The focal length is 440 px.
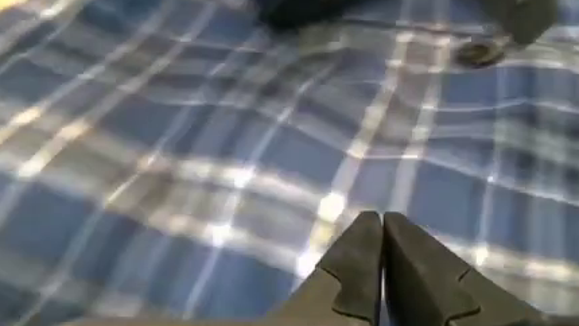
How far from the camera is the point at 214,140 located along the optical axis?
17.5 centimetres

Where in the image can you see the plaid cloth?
(376, 201)

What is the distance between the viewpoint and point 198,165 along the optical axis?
17.0 cm

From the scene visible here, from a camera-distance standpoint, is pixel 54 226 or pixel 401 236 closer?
pixel 401 236

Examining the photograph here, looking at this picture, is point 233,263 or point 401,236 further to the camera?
point 233,263

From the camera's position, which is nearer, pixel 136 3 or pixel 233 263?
pixel 233 263

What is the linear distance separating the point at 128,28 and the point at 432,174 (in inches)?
6.02

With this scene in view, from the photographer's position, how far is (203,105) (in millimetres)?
185

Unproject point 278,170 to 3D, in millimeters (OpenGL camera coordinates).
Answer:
(-4, -3, -166)

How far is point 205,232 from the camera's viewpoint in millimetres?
156

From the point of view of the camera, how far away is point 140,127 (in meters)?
0.180

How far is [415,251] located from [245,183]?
3.71 inches

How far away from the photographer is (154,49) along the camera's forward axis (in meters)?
0.203

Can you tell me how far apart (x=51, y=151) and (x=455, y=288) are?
156 millimetres

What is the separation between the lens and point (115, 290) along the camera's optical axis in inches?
5.91

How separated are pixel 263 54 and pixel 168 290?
11.0cm

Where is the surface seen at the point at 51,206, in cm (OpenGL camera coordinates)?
(-8.1, -1.5, -16.2)

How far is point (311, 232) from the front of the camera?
15.4 centimetres
